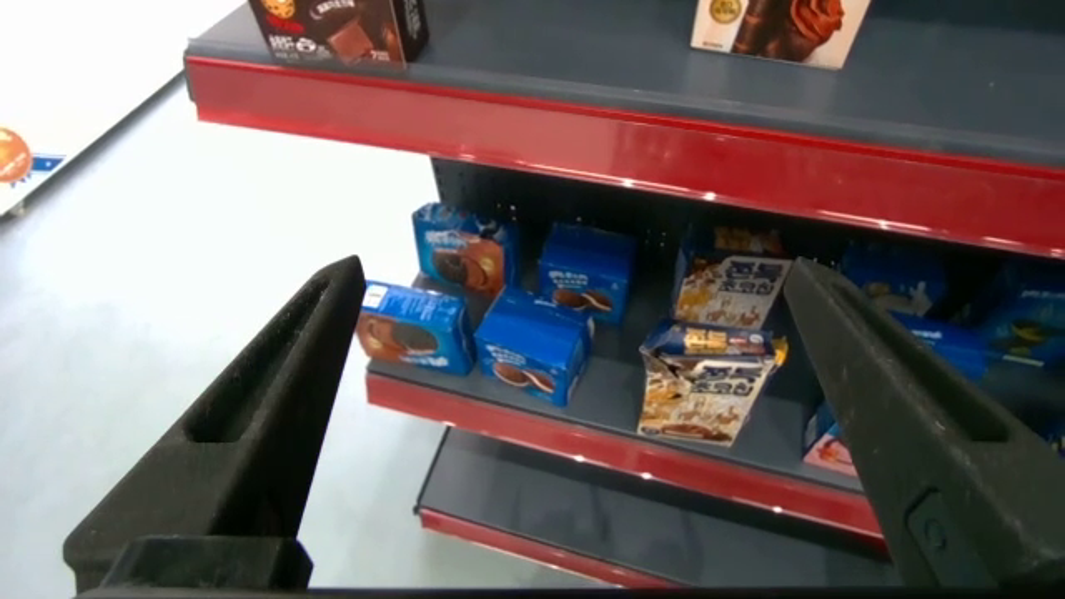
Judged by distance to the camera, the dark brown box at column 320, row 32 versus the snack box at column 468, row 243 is closer.
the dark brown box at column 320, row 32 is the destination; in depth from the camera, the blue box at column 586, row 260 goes closer
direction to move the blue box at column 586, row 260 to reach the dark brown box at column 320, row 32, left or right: left
